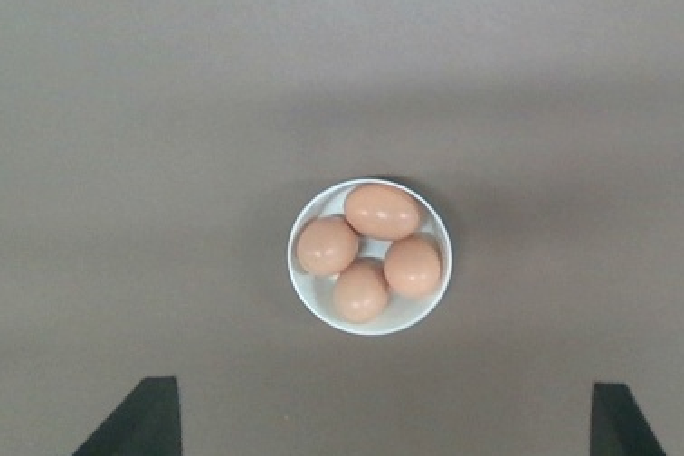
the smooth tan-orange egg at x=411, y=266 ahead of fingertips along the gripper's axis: 0.339 m
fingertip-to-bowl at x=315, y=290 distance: 0.376 m
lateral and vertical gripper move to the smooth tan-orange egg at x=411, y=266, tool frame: 0.006 m left, then 0.069 m down
